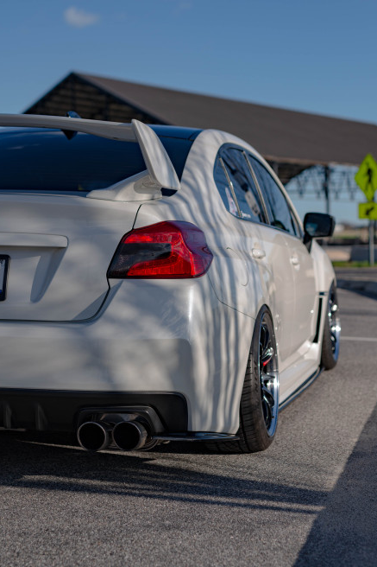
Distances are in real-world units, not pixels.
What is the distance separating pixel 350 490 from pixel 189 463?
2.80 ft

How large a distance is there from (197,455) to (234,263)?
112 cm

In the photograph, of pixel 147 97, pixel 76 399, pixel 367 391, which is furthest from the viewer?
pixel 147 97

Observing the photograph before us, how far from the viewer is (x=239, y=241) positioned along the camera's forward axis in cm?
408

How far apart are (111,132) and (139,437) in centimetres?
139

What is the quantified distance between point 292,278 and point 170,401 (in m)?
1.87

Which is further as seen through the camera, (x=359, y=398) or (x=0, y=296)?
(x=359, y=398)

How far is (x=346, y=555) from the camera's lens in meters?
2.99

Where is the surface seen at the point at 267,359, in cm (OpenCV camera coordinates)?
(41, 40, 436)

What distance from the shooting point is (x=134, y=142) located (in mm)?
4279

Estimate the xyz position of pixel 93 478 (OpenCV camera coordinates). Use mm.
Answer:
(-446, 916, 3956)

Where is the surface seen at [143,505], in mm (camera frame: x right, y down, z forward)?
(-190, 942, 3568)

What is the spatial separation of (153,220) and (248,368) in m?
0.88

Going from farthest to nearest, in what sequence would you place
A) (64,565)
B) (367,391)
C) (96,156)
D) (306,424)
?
(367,391), (306,424), (96,156), (64,565)

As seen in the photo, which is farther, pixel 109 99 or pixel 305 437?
pixel 109 99

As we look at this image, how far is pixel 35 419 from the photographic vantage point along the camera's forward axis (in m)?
3.47

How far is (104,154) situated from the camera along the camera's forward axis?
4.20 meters

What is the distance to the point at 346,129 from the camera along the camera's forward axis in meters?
45.6

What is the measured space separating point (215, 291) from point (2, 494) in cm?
129

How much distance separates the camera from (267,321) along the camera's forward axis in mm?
4303

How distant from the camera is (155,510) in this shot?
3.50 m

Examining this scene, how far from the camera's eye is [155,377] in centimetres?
344

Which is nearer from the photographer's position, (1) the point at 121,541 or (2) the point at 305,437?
(1) the point at 121,541
